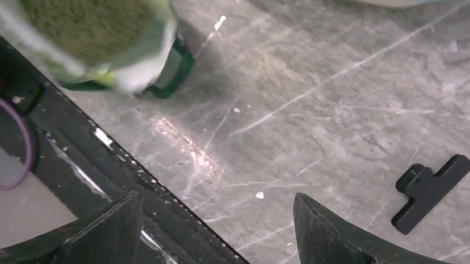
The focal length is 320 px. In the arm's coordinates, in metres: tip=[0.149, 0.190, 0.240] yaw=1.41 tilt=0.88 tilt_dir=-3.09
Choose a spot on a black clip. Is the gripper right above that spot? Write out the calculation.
Black clip: pixel (431, 189)
Spot straight below the gripper: (275, 171)
Offset right in the picture ≈ 0.163 m
Offset up in the picture ≈ -0.017 m
Picture right, in the arm's axes = (cos(yaw), sin(yaw)) = (cos(1.41), sin(1.41)) = (0.160, 0.987)
Picture up, in the arm's axes = (-sin(yaw), cos(yaw)) = (-0.987, 0.160)
Move = offset right * picture right + offset up * picture up = 0.163 * (0.160, 0.987) + (-0.017) * (-0.987, 0.160) = (0.043, 0.158) m
Goal = tip + move = (0.149, 0.190) + (0.043, 0.158) = (0.192, 0.348) m
Distance to move = sqrt(0.043^2 + 0.158^2) = 0.164 m
Lined up (within 0.02 m)? 0.164 >= 0.02, so no
